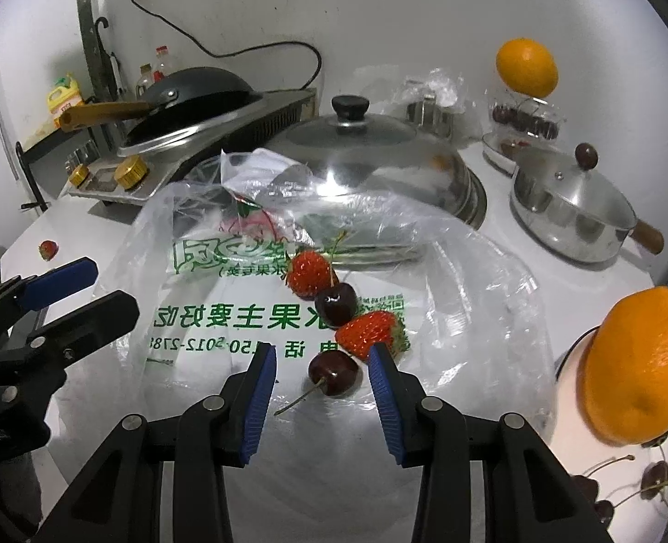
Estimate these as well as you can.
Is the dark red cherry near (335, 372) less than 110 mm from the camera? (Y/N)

N

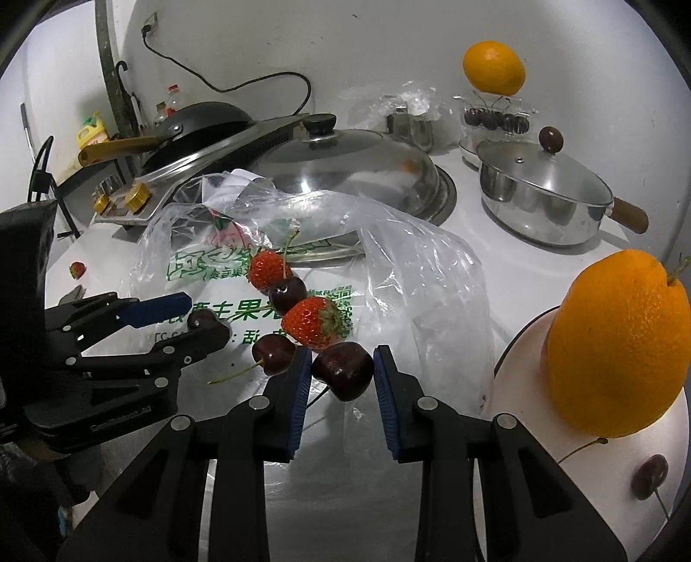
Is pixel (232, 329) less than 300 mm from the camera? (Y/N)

Y

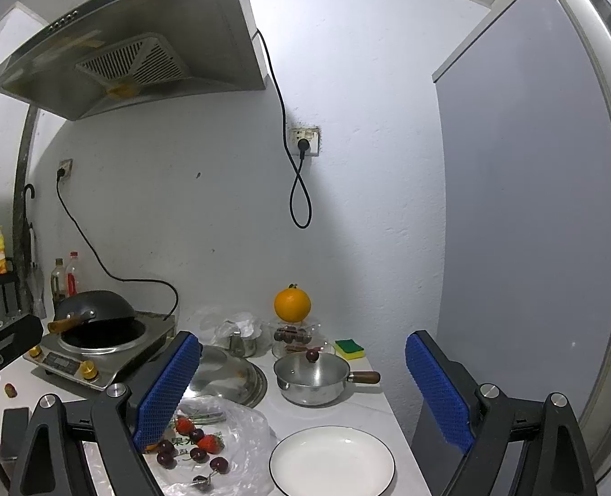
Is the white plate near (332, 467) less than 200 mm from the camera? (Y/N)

N

